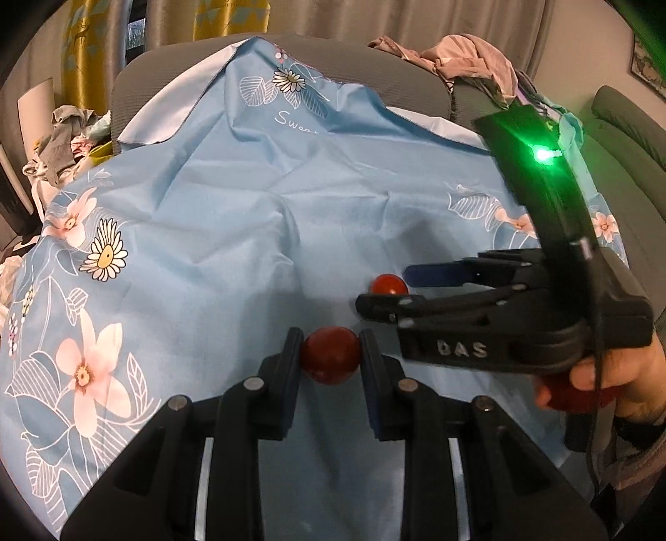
### How far is the surface at x=247, y=201 located from the tomato at x=330, y=360, in mm? Leave out the unit. Don't guess: give "unknown" if it isn't shown.
149

### I wonder if the surface at x=165, y=315 is further away from the camera than the cloth at x=249, y=216. Don't guess: give "unknown" if it isn't shown.
nope

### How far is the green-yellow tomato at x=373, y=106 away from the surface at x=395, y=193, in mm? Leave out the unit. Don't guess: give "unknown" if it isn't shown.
unknown

### Checking: how far is the surface at x=187, y=435 from my camera right now, in mm? Leave out the unit.
55

